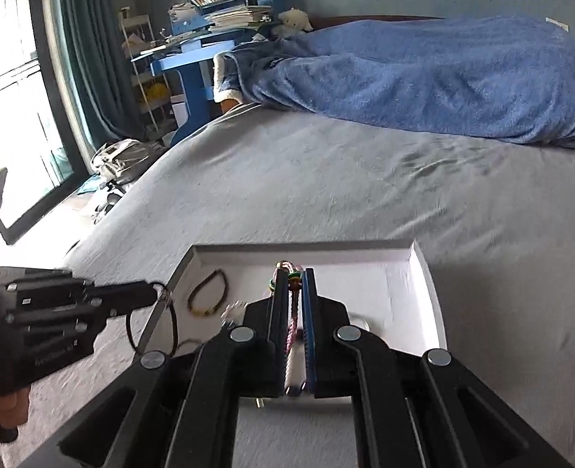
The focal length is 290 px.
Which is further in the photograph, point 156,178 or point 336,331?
point 156,178

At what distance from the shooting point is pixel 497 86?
0.582 metres

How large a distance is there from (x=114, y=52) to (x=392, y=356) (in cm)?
224.6

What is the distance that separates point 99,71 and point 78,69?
0.163 meters

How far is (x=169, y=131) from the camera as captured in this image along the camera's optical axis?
6.445 feet

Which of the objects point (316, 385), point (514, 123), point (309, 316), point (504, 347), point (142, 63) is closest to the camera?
point (316, 385)

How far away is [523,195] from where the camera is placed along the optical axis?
1.318 ft

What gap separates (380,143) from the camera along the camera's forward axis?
2.140ft

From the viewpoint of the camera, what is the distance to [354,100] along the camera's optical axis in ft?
2.598

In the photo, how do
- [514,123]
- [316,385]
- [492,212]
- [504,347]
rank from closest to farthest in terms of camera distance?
[316,385]
[504,347]
[492,212]
[514,123]

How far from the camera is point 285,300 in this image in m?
0.100

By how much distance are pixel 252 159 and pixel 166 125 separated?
1730mm

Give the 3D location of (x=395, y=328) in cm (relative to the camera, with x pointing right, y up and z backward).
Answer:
(11.0, -10.0, -27.1)

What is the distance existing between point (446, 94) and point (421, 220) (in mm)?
513

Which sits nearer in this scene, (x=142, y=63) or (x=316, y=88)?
(x=316, y=88)

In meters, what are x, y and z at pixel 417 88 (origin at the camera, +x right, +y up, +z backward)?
(0.376, 0.414, -0.688)

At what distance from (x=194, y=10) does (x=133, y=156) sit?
39.01 inches

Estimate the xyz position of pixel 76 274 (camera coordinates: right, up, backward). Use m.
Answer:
(-0.356, -0.077, -0.386)

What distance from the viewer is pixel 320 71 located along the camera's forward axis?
0.829m

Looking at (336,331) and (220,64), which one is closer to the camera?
(336,331)

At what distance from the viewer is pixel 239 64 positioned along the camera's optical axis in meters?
0.874

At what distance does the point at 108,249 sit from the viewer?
1.425 ft

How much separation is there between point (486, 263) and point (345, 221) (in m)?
0.220
